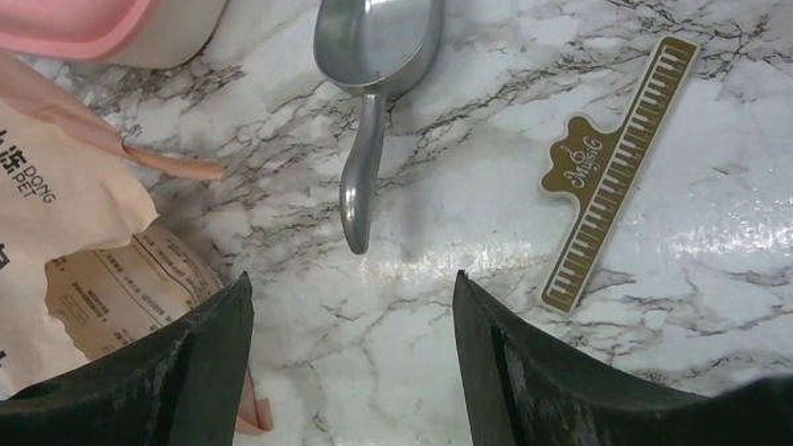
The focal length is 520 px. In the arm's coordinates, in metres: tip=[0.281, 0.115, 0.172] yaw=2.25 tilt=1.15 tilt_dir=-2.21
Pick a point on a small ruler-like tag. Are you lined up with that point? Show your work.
Small ruler-like tag: at (598, 164)
Going straight down, the gripper lands at: (503, 311)
Gap right in the picture ≈ 0.057 m
Gap up in the picture ≈ 0.071 m
Picture right, in the arm's axes = (cos(yaw), sin(yaw)) = (cos(2.25), sin(2.25)) = (-0.628, 0.778)
Picture up, in the arm's axes = (-sin(yaw), cos(yaw)) = (-0.778, -0.628)
Move = gap right · picture right + gap up · picture up = 0.057 · (-0.628, 0.778) + 0.071 · (-0.778, -0.628) = (-0.091, 0.000) m
Goal = tip + move = (0.281, 0.115) + (-0.091, 0.000) = (0.190, 0.115) m
Distance to move = √((-0.091)² + 0.000²) = 0.091 m
Lined up (within 0.02 m)? 0.091 ≥ 0.02, so no
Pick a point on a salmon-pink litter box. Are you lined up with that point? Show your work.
Salmon-pink litter box: at (146, 3)
Going straight down, the gripper lands at: (503, 311)
Gap right in the picture ≈ -0.202 m
Gap up in the picture ≈ 0.205 m
Picture right, in the arm's axes = (cos(yaw), sin(yaw)) = (cos(2.25), sin(2.25)) = (-0.628, 0.778)
Picture up, in the arm's axes = (-sin(yaw), cos(yaw)) = (-0.778, -0.628)
Move = gap right · picture right + gap up · picture up = -0.202 · (-0.628, 0.778) + 0.205 · (-0.778, -0.628) = (-0.033, -0.286) m
Goal = tip + move = (0.281, 0.115) + (-0.033, -0.286) = (0.248, -0.171) m
Distance to move = √((-0.033)² + (-0.286)²) = 0.288 m
Lined up (within 0.02 m)? 0.288 ≥ 0.02, so no
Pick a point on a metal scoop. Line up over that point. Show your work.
Metal scoop: at (377, 32)
Going straight down, the gripper lands at: (503, 311)
Gap right in the picture ≈ -0.070 m
Gap up in the picture ≈ 0.187 m
Picture right, in the arm's axes = (cos(yaw), sin(yaw)) = (cos(2.25), sin(2.25)) = (-0.628, 0.778)
Picture up, in the arm's axes = (-sin(yaw), cos(yaw)) = (-0.778, -0.628)
Move = gap right · picture right + gap up · picture up = -0.070 · (-0.628, 0.778) + 0.187 · (-0.778, -0.628) = (-0.102, -0.172) m
Goal = tip + move = (0.281, 0.115) + (-0.102, -0.172) = (0.179, -0.057) m
Distance to move = √((-0.102)² + (-0.172)²) = 0.200 m
Lined up before moving (within 0.02 m)? 0.200 ≥ 0.02, so no
